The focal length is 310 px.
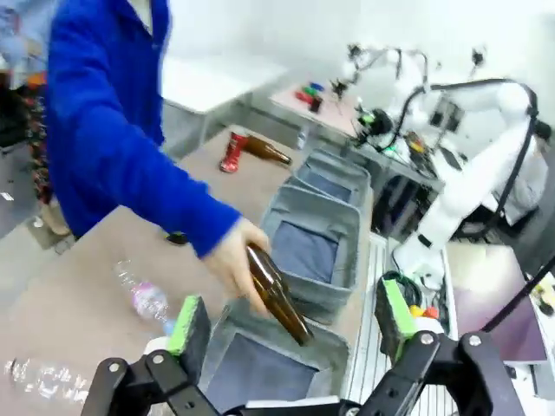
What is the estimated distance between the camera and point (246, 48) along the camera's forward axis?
303.8 cm

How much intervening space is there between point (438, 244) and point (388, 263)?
19.0 cm

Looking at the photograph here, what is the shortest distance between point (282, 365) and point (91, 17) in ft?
2.36

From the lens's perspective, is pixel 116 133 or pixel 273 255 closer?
pixel 116 133

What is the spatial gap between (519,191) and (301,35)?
2.54 metres

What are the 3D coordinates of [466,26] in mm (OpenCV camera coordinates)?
(1786, -1772, 2223)

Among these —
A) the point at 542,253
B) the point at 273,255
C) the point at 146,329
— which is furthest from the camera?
the point at 542,253

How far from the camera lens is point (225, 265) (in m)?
0.39

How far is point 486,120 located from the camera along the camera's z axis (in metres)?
2.50

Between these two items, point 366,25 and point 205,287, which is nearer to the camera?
point 205,287

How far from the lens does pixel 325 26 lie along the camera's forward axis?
2.77 meters

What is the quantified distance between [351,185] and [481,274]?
61.2 cm

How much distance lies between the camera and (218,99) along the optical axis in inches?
53.97

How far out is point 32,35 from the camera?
772 mm

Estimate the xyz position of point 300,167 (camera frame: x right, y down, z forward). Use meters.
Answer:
(0.066, -0.132, 0.909)

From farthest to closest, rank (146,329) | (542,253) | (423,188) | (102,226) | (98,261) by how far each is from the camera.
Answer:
1. (542,253)
2. (423,188)
3. (102,226)
4. (98,261)
5. (146,329)

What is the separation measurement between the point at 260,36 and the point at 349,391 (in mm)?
3392

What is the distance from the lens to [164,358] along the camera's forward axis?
93mm

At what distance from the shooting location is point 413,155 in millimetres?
2031

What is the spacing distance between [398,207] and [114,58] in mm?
2282

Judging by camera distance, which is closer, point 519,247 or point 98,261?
point 98,261

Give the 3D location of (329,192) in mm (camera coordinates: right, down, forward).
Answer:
(169, -65, 1009)

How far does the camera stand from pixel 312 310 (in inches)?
23.60
